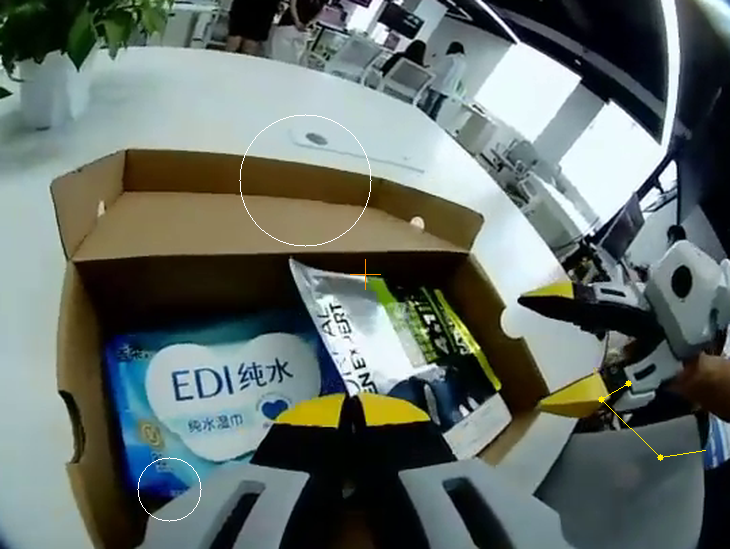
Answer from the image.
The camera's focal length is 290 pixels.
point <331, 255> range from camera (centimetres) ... 16.9
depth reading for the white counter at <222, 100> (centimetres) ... 40.4
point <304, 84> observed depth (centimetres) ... 63.7
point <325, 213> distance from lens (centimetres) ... 26.5
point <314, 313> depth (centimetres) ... 13.9
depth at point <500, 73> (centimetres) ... 413.4
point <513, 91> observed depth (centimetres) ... 405.0
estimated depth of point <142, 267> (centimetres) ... 10.8
